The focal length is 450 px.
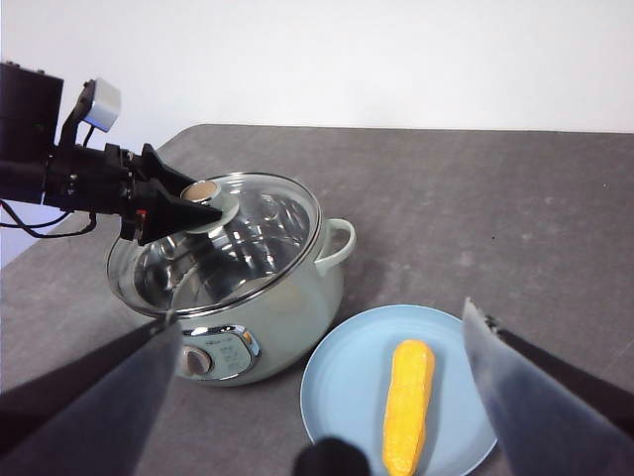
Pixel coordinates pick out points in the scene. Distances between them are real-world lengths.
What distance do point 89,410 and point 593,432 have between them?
89mm

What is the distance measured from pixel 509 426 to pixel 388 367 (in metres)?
0.38

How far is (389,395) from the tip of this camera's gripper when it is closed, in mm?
320

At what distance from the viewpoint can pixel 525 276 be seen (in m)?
0.53

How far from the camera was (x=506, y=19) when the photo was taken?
2.177 feet

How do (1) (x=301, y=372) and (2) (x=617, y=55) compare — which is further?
(2) (x=617, y=55)

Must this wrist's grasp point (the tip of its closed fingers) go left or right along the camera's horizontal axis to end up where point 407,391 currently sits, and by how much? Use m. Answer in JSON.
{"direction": "right", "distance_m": 0.076}

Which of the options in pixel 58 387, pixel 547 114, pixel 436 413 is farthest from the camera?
pixel 547 114

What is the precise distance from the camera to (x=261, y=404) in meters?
0.48

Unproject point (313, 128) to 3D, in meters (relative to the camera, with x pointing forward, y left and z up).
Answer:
(0.946, 0.024, 0.229)

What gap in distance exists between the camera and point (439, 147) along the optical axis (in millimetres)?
782

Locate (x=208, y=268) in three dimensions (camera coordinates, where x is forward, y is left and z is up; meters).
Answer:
(0.572, 0.149, -0.041)

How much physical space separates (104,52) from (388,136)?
2.325 ft

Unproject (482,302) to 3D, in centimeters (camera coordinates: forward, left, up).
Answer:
(51.3, -18.1, -7.6)

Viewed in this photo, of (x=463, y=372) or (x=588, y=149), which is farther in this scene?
(x=588, y=149)

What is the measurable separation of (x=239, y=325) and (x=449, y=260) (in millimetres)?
292

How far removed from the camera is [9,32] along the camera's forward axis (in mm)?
1117

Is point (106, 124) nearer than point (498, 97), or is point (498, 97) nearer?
point (106, 124)

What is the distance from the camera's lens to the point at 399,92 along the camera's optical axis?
0.82m

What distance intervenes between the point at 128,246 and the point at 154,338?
17.97 inches

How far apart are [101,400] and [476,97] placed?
78.9 centimetres

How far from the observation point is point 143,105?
1122mm

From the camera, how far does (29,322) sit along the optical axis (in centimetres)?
66.2

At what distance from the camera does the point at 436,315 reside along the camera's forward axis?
19.30 inches

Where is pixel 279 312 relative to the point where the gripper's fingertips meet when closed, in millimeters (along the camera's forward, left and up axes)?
(299, 44, -48)

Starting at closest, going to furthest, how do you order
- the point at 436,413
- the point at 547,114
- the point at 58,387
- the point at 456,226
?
the point at 58,387, the point at 436,413, the point at 456,226, the point at 547,114

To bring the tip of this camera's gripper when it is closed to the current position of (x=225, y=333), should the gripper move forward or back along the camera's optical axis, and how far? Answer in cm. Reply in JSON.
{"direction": "forward", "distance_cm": 27.6}
